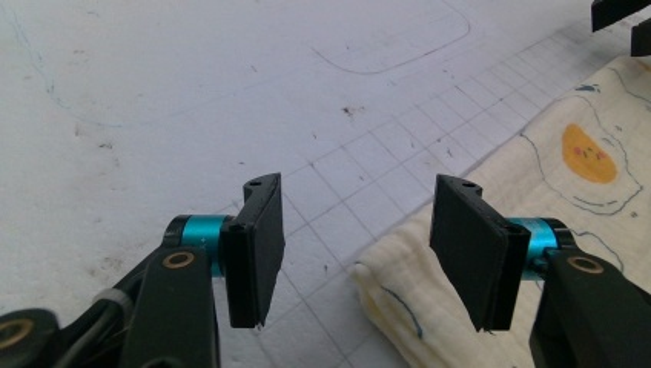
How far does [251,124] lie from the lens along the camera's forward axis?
16.1 centimetres

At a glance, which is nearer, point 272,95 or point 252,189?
point 252,189

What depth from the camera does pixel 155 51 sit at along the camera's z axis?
0.586 ft

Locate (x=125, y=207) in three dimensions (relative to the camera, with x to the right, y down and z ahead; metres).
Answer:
(-0.075, 0.009, 0.125)

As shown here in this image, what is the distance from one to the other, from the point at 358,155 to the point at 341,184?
0.021 m

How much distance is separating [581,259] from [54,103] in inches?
7.70

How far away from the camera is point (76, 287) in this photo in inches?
4.16

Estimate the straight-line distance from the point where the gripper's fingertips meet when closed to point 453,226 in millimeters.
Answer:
34

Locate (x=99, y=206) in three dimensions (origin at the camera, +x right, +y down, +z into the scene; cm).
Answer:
(-8.4, 0.9, 12.3)

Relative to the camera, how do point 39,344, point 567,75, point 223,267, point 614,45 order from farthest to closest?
1. point 614,45
2. point 567,75
3. point 223,267
4. point 39,344

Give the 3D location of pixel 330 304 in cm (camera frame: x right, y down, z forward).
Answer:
(0.2, 4.3, 11.8)

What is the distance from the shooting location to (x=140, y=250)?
0.117m

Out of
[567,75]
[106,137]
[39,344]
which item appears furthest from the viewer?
[567,75]

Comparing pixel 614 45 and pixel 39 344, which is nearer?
pixel 39 344

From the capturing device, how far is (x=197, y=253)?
6.7cm

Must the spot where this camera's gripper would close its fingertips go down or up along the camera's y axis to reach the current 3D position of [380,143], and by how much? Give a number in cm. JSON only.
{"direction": "up", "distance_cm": 2.7}

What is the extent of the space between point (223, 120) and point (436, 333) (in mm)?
127

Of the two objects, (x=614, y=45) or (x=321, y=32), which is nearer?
(x=321, y=32)

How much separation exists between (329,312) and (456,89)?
16.4cm

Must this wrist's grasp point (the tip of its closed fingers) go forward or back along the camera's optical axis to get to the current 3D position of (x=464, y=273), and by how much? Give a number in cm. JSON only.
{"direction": "back", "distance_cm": 3.0}

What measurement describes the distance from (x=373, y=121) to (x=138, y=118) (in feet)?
0.377

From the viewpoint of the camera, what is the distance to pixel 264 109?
0.169m

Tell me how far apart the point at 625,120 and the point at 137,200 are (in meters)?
0.287

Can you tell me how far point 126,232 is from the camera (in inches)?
4.70

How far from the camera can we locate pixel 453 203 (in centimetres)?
8.9

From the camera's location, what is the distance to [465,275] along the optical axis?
8.1 centimetres

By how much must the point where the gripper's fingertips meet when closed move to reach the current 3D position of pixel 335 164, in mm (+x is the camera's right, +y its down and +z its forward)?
(-5, -15, 44)
